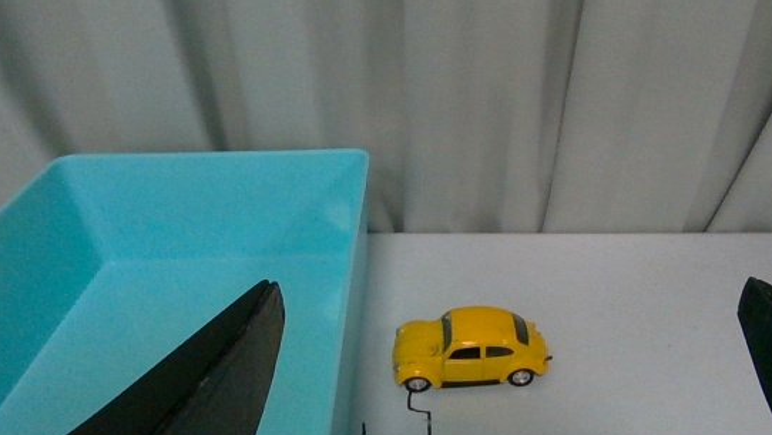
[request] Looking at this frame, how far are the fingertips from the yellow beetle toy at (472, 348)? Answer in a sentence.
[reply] From the fingertips, the distance to the yellow beetle toy at (472, 348) comes to 11.3 in.
